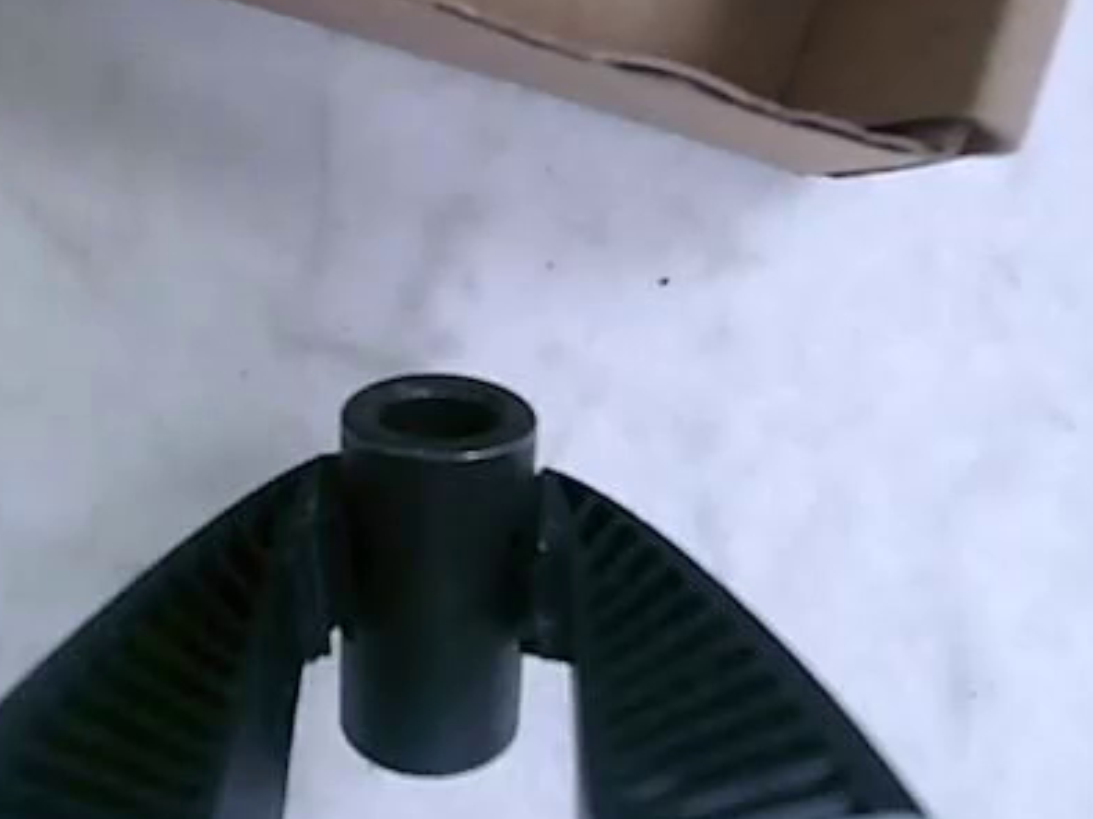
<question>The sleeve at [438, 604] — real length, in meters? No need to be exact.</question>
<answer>0.04 meters or so.</answer>
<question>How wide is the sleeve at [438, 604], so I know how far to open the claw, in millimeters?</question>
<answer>Just about 20 millimeters.</answer>
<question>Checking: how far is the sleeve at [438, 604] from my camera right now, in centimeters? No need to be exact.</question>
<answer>Its depth is about 12 centimeters.</answer>
